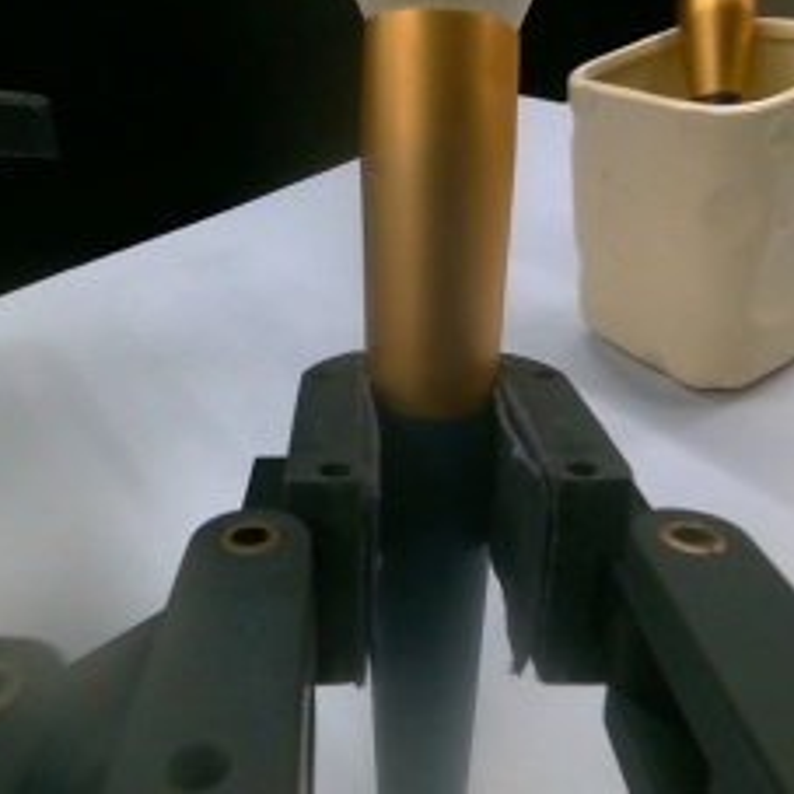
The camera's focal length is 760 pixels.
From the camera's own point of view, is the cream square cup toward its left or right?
Right.
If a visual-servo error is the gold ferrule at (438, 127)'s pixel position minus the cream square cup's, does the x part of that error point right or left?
Left.
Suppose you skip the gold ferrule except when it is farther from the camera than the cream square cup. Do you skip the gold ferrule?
Yes.
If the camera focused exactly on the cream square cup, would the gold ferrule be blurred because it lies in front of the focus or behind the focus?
In front of the focus.
